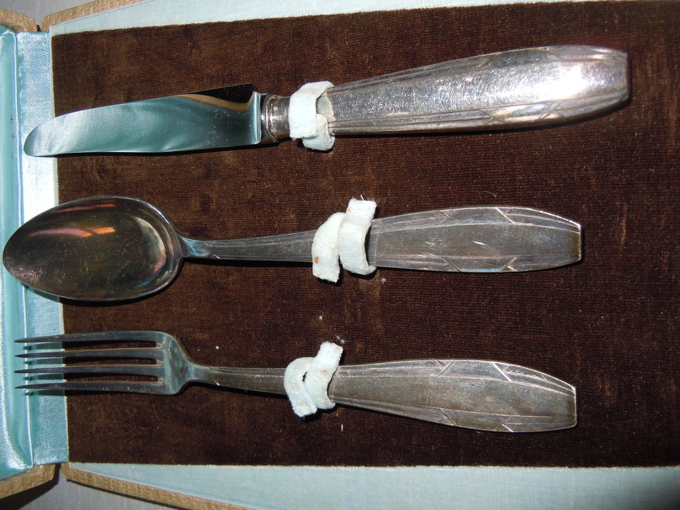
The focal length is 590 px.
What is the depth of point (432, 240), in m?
0.162
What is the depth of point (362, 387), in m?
0.165
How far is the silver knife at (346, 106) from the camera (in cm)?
17.0
